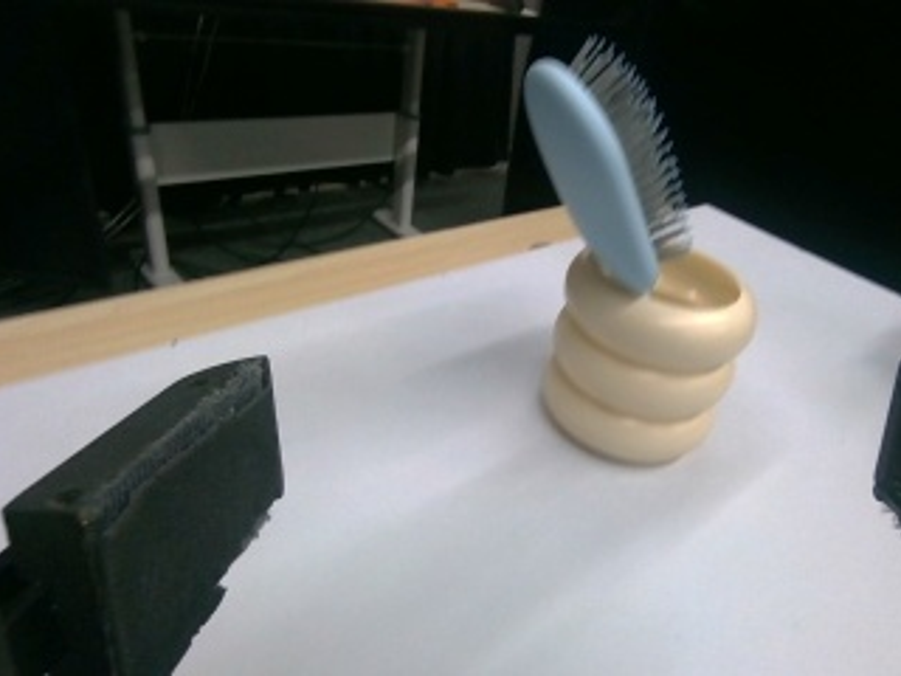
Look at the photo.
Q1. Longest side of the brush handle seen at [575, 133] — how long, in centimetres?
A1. 10.9 cm

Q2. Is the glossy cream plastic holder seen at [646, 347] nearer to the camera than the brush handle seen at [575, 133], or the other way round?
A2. the brush handle

